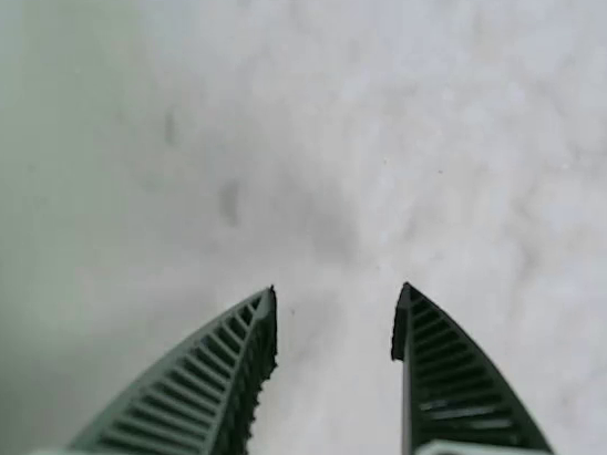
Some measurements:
1. how far away is the surface at 286,158 from the camera in this shot
(Unit: centimeters)
12.8 cm
2. how far away is the surface at 276,169 from the camera in this shot
(Unit: centimeters)
12.9 cm
3. how far away is the surface at 584,2 from the camera in this shot
(Unit: centimeters)
11.8 cm
4. how far away is the surface at 131,349 from the camera in this shot
(Unit: centimeters)
14.3 cm
